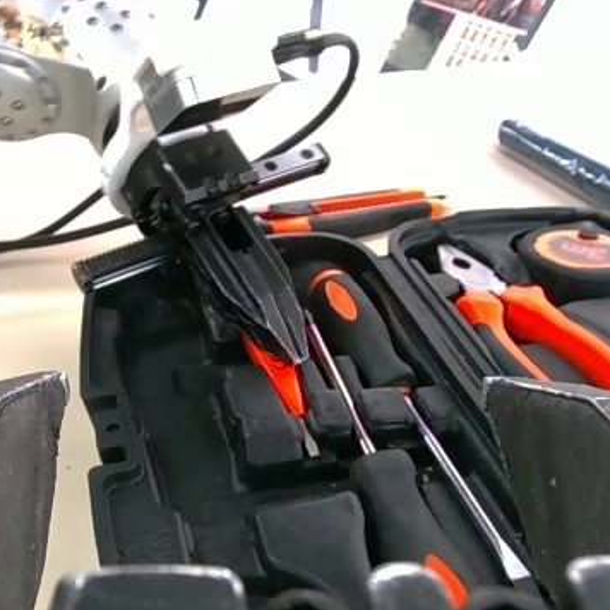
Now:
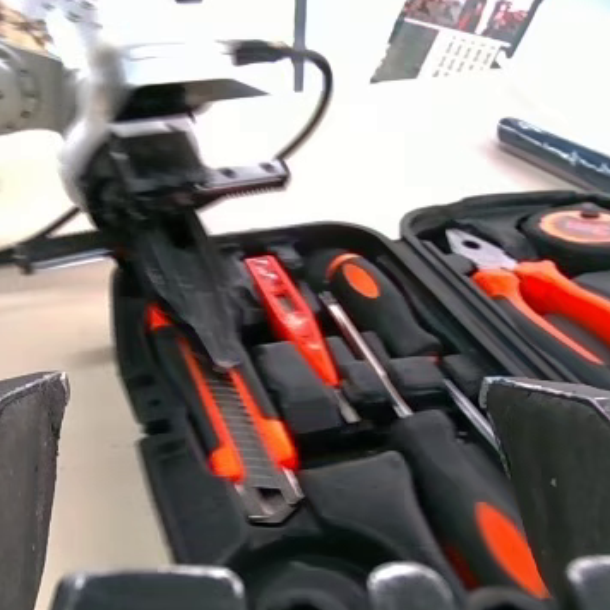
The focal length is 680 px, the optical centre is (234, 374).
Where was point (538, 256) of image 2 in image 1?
[529, 279]
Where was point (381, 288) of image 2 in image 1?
[360, 310]
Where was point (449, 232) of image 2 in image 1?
[441, 248]
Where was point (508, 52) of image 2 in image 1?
[523, 42]
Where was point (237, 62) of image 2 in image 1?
moved
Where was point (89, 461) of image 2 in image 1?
hidden
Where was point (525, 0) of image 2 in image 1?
out of view
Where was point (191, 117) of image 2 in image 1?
moved
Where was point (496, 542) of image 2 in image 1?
hidden
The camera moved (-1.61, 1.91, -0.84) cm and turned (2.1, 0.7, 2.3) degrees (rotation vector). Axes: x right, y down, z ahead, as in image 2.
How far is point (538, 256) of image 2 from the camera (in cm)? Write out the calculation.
Match in image 1: (529, 279)
Lens distortion: small
With the camera's turn undone = (529, 279) rotated by (-2.1, -0.7, -2.3) degrees = (514, 293)
Disparity in y = 293 - 256 = 37 px
Pixels from centre = 293 - 374 = -81 px
Depth = (focal length · move down - pixels from centre · move ahead) / disparity = (680 · 1.91 - (-81) · (-0.84)) / 37 = (1298.8 - 68.04) / 37 = 1230.76 / 37 = 33.3 cm
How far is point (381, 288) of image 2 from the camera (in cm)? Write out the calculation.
Match in image 1: (360, 310)
Lens distortion: small
With the camera's turn undone = (360, 310) rotated by (-2.1, -0.7, -2.3) degrees = (349, 330)
Disparity in y = 330 - 288 = 42 px
Pixels from centre = 330 - 374 = -44 px
Depth = (focal length · move down - pixels from centre · move ahead) / disparity = (680 · 1.91 - (-44) · (-0.84)) / 42 = (1298.8 - 36.96) / 42 = 1261.84 / 42 = 30.0 cm
